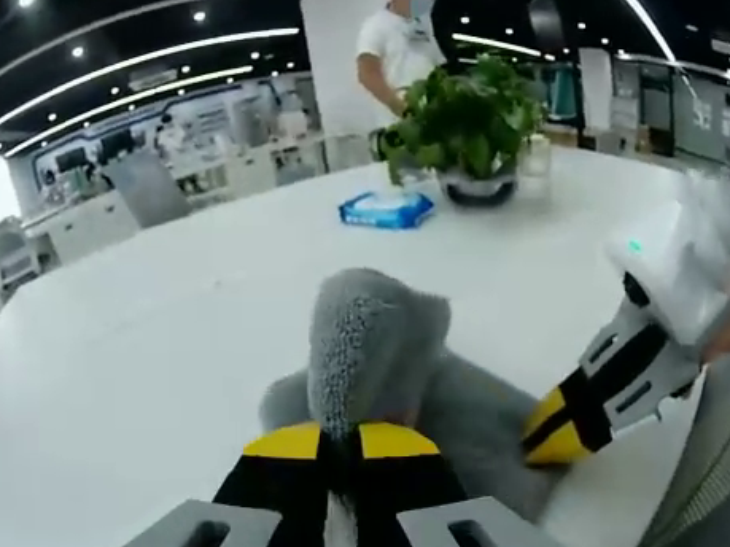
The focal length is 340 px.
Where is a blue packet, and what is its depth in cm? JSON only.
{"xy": [387, 207], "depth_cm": 62.0}
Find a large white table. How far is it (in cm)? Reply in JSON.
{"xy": [129, 371], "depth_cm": 35.2}
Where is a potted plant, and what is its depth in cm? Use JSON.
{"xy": [471, 124], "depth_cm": 53.8}
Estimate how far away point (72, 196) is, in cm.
405.5
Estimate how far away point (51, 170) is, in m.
3.924
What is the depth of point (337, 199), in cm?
85.6
